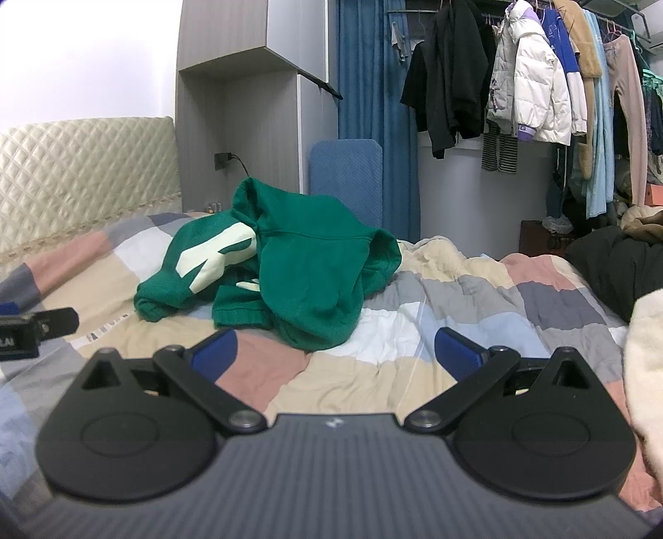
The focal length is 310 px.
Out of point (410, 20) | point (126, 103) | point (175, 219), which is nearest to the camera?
point (175, 219)

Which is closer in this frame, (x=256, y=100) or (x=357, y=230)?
(x=357, y=230)

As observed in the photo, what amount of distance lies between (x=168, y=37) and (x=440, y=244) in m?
1.607

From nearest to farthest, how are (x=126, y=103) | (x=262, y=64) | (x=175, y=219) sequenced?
(x=175, y=219) → (x=126, y=103) → (x=262, y=64)

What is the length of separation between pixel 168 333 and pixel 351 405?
346 mm

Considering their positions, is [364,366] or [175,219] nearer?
[364,366]

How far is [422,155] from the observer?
235.3cm

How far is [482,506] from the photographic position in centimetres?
3.3

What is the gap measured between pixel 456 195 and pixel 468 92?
136.5 cm

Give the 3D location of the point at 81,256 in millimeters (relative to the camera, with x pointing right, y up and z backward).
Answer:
(-609, 18, -555)

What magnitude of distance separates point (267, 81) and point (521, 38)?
4.247 ft

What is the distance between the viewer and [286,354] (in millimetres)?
454

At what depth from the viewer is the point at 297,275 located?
1.843ft

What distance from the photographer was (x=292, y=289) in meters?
0.532

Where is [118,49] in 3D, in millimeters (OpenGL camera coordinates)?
(-955, 937, -849)

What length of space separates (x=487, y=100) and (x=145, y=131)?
1.612m

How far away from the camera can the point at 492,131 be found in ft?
5.863

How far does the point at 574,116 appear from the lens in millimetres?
929

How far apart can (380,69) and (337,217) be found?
2.003 metres

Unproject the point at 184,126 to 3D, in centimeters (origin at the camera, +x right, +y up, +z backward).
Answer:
(-73.8, 66.2, -126.6)

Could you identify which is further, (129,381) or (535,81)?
(535,81)

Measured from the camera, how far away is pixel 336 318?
1.642 ft

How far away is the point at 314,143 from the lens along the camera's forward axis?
164.6 centimetres
